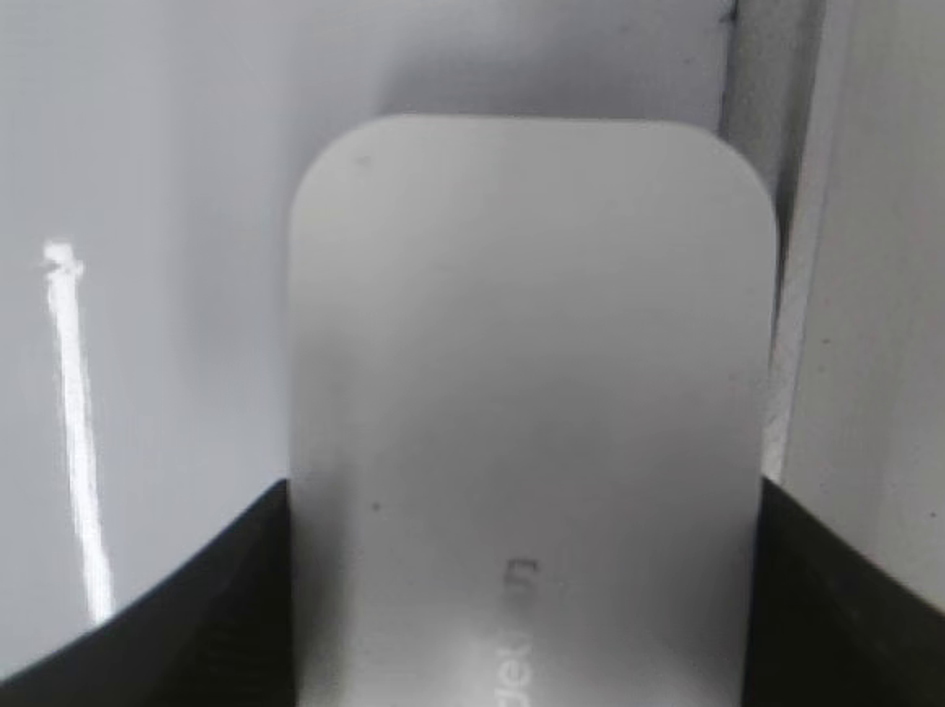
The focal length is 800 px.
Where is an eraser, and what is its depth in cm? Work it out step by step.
Position in the image: (531, 376)
Edge pixels: (291, 446), (758, 455)
Size in the image = √((758 − 291)² + (455 − 446)²) = 467 px
Physical size ≈ 5.8 cm
Depth = focal length × physical size / size in the image = 800 × 5.8 / 467 = 9.9 cm
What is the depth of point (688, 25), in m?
0.129
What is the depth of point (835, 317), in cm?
14.6
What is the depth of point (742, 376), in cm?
9.8
